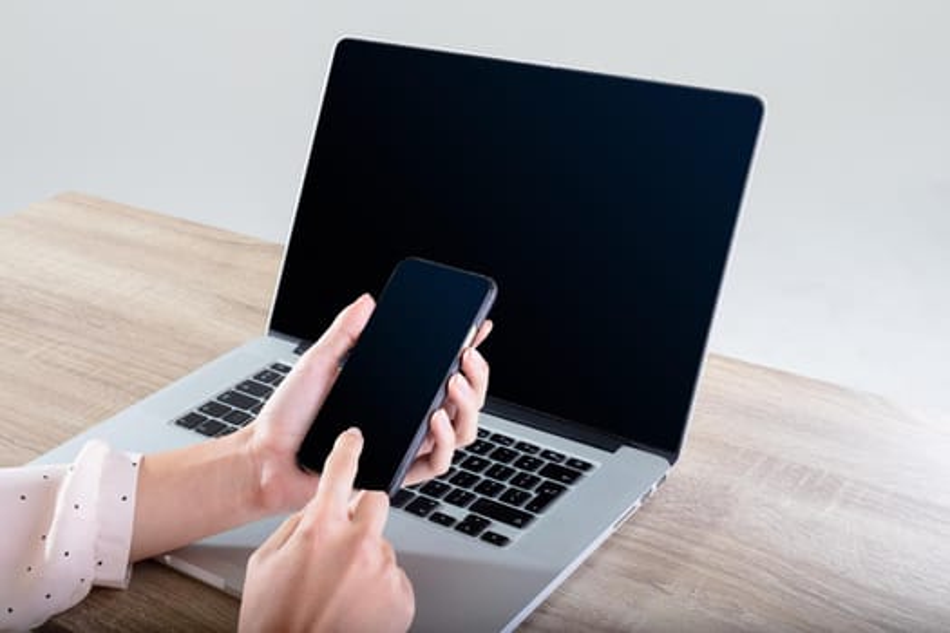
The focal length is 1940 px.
To fit around the laptop screen at (532, 221), the fingers should spread 0.29 meters.
The smartphone is approximately 0.06 meters in width.
As the crow flies, the laptop key at (502, 512) to the smartphone at (400, 369) is 0.11 meters.
